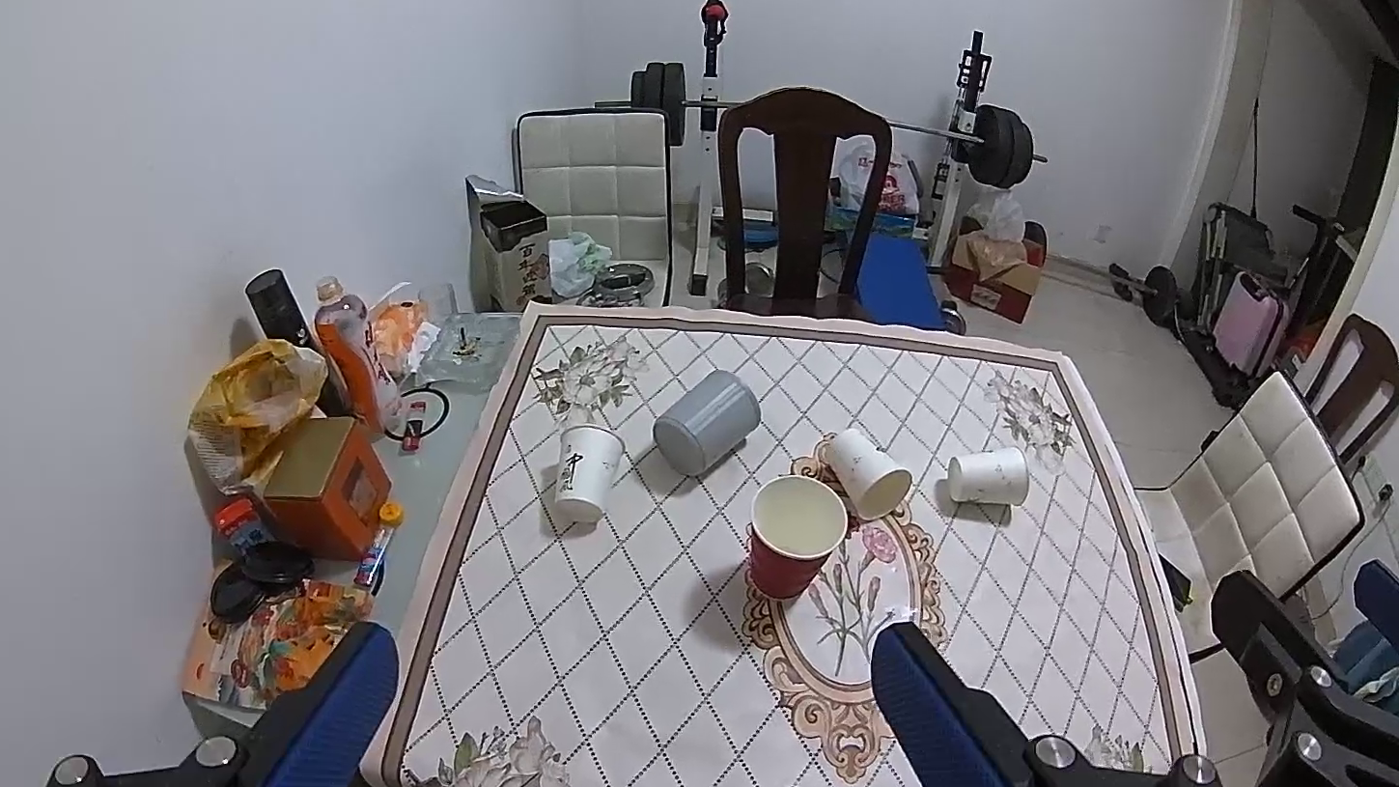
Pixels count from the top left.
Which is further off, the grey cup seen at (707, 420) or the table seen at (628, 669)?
the grey cup
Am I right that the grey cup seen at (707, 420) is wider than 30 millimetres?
yes
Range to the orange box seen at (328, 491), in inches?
21.7 inches
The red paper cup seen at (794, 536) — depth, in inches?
19.6 inches
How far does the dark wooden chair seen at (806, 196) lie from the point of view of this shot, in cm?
127.8 centimetres
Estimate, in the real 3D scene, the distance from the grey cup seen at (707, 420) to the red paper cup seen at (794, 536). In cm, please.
18.4 centimetres
